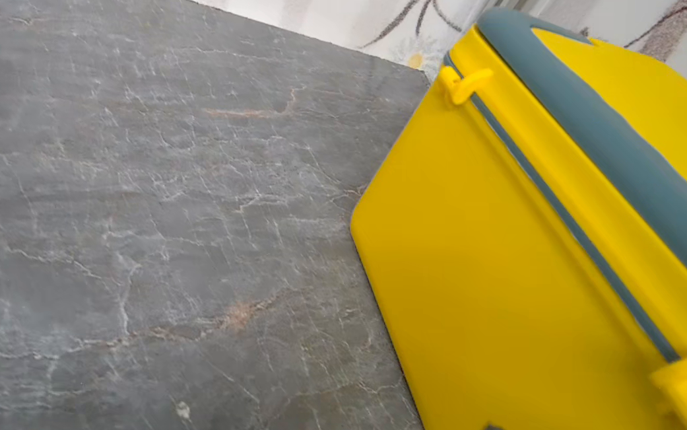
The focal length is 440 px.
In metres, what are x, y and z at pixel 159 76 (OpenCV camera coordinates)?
(-0.156, -0.110, 0.353)

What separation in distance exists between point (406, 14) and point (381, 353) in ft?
1.349

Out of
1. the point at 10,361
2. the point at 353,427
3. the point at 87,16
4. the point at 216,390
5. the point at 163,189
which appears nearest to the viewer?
the point at 10,361

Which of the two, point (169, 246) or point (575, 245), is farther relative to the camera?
point (169, 246)

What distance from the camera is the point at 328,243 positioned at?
0.318 metres

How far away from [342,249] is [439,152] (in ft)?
0.336

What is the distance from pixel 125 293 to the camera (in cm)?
21.7

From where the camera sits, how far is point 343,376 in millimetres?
252

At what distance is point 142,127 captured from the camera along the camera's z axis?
12.02 inches

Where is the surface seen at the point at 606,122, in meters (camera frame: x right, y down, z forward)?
(0.093, -0.032, 0.190)

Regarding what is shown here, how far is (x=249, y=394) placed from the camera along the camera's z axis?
0.219 metres

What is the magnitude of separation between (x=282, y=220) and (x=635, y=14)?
0.367 meters

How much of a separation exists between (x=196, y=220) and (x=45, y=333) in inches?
4.39

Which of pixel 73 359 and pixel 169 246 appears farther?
pixel 169 246

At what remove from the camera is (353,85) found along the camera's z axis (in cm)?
49.9

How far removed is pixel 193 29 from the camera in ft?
1.404

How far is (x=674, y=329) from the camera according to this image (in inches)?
6.34

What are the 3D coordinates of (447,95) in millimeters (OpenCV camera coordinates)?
(49, -56, 241)

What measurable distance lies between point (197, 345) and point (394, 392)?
0.112 m

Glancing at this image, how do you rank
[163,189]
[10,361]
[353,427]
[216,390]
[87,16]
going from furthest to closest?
[87,16]
[163,189]
[353,427]
[216,390]
[10,361]

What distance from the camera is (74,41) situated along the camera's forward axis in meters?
0.331

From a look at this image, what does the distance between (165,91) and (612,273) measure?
12.25 inches

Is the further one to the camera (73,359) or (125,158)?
(125,158)
